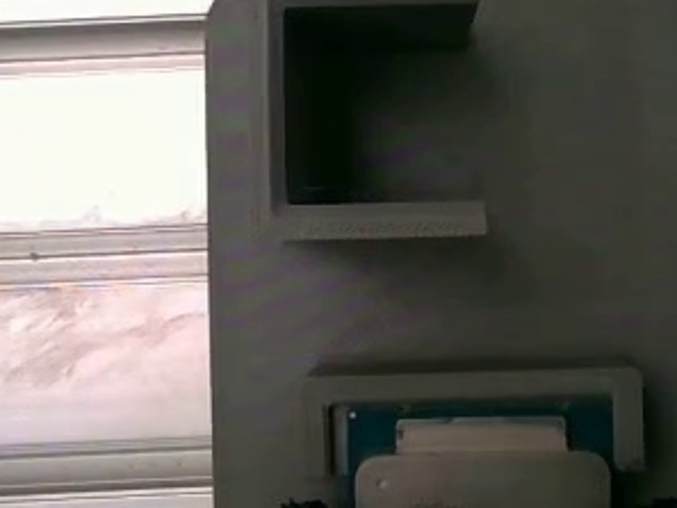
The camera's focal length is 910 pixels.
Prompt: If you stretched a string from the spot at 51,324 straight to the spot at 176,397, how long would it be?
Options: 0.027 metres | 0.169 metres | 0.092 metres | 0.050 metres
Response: 0.027 metres

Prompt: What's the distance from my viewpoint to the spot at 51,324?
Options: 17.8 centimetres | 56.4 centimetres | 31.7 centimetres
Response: 17.8 centimetres

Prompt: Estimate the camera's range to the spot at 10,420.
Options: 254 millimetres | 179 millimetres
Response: 179 millimetres

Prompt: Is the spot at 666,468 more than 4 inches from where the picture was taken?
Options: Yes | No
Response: Yes

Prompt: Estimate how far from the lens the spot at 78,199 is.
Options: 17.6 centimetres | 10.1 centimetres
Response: 17.6 centimetres

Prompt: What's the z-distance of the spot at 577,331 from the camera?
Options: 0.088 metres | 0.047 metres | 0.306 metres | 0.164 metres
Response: 0.164 metres

